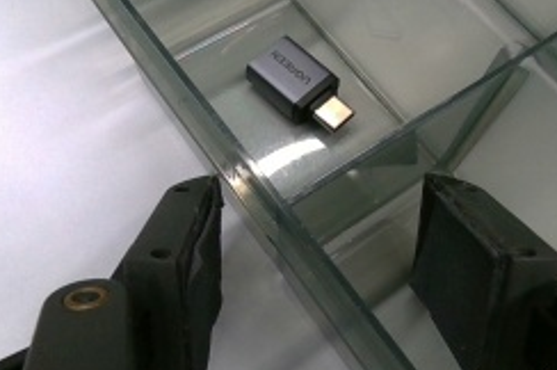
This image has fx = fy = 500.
> Would the small USB adapter at (x=295, y=83) make it through a 30mm-wide passage? True or false?
True
> Along its longest axis, how long is the small USB adapter at (x=295, y=83)?
It measures roughly 26mm.
